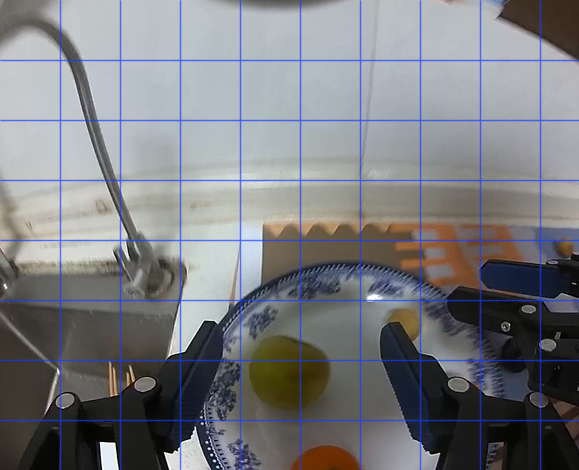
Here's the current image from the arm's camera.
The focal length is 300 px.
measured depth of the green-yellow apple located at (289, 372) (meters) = 0.15
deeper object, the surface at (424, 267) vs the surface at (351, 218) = surface at (351, 218)
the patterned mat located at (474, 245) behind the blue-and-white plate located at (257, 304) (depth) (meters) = 0.06
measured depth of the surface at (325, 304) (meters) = 0.23
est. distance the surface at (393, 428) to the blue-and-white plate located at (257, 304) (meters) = 0.14
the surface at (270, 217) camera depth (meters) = 0.32
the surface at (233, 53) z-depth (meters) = 0.23
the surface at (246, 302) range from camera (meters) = 0.22
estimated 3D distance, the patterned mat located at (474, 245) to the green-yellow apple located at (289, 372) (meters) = 0.25
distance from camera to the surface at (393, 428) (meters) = 0.15
